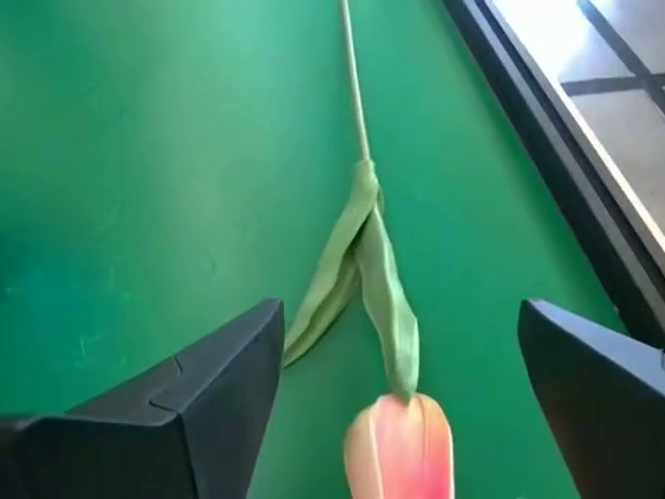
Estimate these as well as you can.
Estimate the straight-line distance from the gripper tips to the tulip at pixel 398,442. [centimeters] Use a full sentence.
From the end effector fingertips to the tulip at pixel 398,442 it is 4.2 centimeters.

